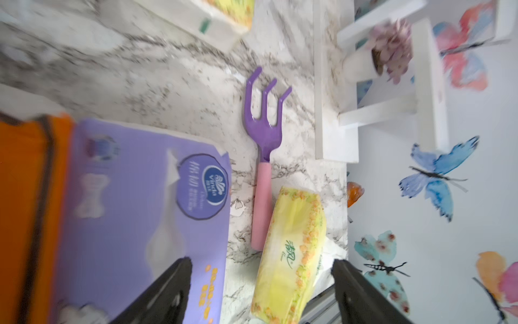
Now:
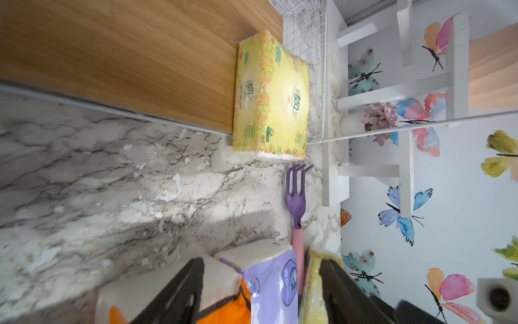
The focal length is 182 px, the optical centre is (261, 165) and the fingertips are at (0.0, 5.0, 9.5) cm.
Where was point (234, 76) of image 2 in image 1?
out of view
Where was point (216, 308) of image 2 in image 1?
out of view
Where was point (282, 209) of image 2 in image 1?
[240, 133]
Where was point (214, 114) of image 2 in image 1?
out of view
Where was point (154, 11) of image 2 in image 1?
out of view
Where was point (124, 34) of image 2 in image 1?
out of view
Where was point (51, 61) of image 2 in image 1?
out of view
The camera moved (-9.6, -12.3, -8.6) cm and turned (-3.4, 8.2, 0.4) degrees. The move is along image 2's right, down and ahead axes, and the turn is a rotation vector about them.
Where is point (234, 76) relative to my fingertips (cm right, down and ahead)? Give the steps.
In image 1: out of view, so can't triangulate
Depth ≈ 21.4 cm
Right of the camera ≈ -3.2 cm
Down from the camera ≈ -9.8 cm
From the fingertips = (right, down, depth) − fingertips = (-3.2, -9.8, 21.4) − (0.0, 5.0, 9.5) = (-3.2, -14.8, 11.9) cm
Between the fingers? no
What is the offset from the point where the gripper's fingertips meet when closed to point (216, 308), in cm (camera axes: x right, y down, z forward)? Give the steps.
In image 1: out of view, so can't triangulate
Depth ≈ 12.8 cm
Right of the camera ≈ -3.2 cm
Down from the camera ≈ 9.4 cm
From the fingertips = (right, down, depth) − fingertips = (-3.2, 9.4, 12.8) − (0.0, 5.0, 9.5) = (-3.2, 4.4, 3.3) cm
Between the fingers? no
